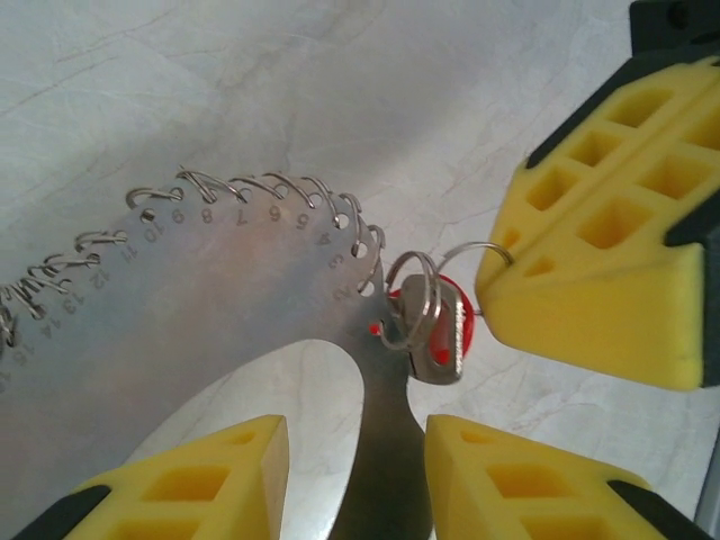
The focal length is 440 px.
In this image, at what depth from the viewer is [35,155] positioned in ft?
0.500

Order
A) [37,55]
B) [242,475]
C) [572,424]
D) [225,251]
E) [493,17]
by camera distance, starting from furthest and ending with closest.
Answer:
[493,17] → [572,424] → [37,55] → [225,251] → [242,475]

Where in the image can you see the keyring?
(425, 314)

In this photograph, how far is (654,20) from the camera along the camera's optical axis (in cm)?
11.5

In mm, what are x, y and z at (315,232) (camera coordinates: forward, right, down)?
(113, -10, -10)

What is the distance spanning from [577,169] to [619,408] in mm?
233

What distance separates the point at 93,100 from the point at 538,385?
24.7 centimetres

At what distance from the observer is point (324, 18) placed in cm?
23.2

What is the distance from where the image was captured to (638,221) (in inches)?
3.11

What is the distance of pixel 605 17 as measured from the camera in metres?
0.394

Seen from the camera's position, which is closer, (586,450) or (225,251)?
(225,251)

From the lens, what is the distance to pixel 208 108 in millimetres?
188

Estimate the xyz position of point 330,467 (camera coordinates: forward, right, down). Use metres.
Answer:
(0.174, -0.009, 0.078)

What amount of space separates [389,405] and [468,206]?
0.559ft

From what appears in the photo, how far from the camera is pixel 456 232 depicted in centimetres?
23.9

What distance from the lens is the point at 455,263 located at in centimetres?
23.3

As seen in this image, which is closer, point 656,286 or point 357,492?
point 656,286

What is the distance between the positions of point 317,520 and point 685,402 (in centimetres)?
28.0
